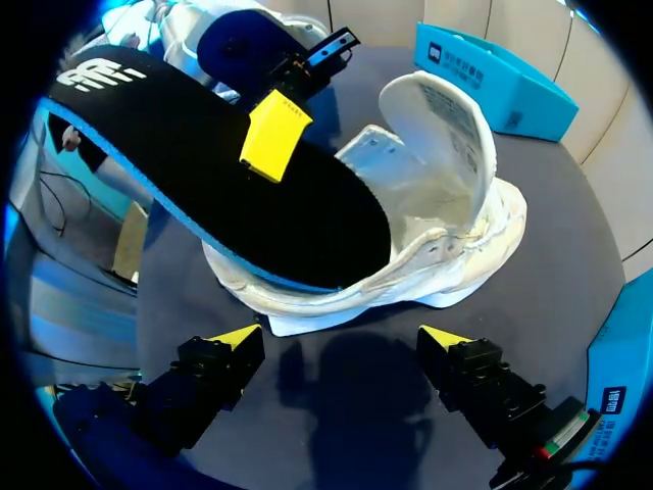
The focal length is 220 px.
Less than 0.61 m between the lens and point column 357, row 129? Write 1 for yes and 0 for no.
1
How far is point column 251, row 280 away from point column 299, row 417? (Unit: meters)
about 0.147 m
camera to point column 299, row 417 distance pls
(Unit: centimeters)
about 15.3 cm
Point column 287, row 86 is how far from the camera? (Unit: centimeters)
about 8.1 cm
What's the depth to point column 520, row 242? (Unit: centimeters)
about 19.8 cm
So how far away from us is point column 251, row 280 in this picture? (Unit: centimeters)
about 10.3 cm
